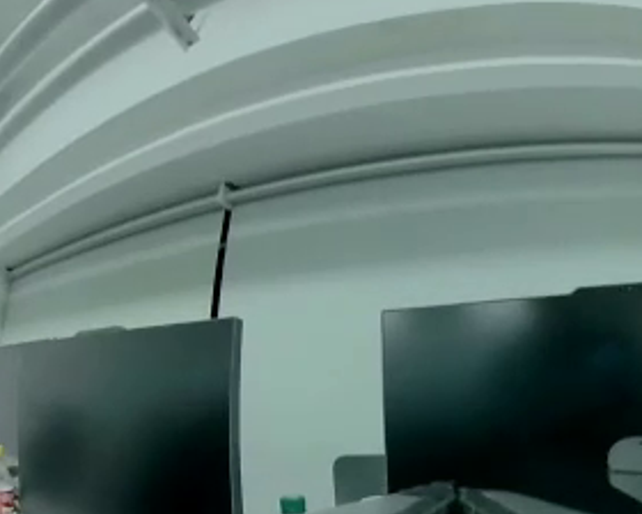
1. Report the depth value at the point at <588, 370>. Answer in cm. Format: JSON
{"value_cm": 23.7}
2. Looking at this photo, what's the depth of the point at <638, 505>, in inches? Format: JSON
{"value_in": 6.4}
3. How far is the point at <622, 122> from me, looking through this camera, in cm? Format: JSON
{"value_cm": 68.8}
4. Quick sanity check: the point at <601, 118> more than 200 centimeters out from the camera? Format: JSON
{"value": false}
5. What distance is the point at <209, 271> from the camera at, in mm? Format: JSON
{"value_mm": 1161}
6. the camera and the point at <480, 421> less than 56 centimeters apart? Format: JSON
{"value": true}
